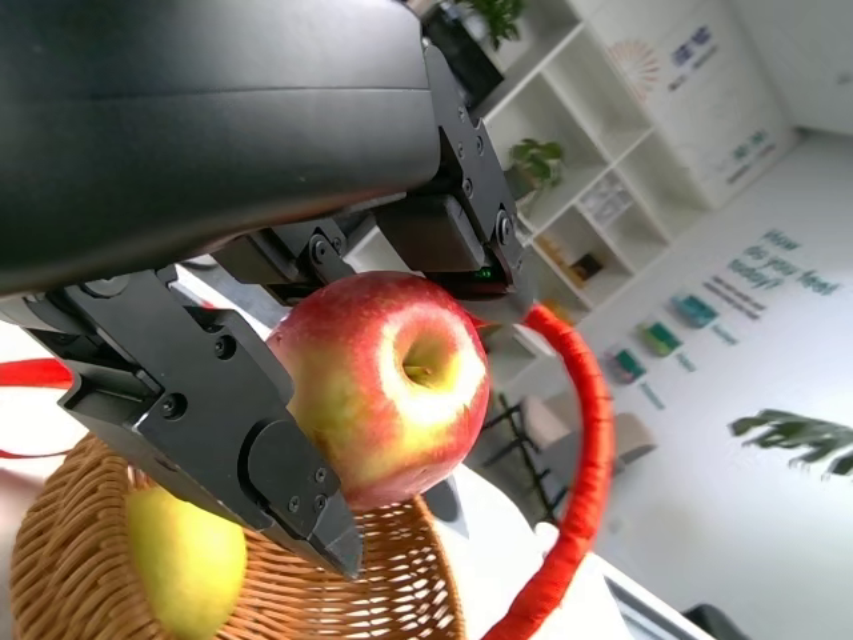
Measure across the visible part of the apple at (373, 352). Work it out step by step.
Physical size: about 5.7 cm
Edge pixels: (331, 285), (448, 473)
Size in pixels = sqrt((448 - 331)^2 + (473 - 285)^2) = 221 px
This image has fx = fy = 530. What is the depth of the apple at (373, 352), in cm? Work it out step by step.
Depth = focal length * physical size / size in pixels = 530 * 5.7 / 221 = 13.7 cm
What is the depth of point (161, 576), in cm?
16.9
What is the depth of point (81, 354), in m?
0.08
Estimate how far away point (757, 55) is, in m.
3.21
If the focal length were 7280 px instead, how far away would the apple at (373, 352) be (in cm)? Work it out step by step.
Depth = focal length * physical size / size in pixels = 7280 * 5.7 / 221 = 187.8 cm
